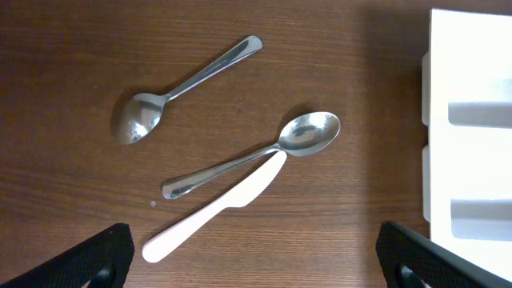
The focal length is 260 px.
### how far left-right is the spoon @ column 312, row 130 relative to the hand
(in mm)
For the spoon @ column 312, row 130: 60 millimetres to the right.

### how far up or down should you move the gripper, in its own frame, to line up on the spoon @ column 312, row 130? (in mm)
The gripper's vertical error to the spoon @ column 312, row 130, expressed in its own frame, is 37 millimetres down.

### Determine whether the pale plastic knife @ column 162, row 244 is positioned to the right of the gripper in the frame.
no

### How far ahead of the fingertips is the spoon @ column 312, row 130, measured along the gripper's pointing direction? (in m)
0.186 metres forward.

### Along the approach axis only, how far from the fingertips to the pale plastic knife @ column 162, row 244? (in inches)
About 4.8 inches.

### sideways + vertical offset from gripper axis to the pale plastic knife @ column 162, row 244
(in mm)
The alignment correction needed for the pale plastic knife @ column 162, row 244 in the tool frame is 95 millimetres to the left and 135 millimetres down.

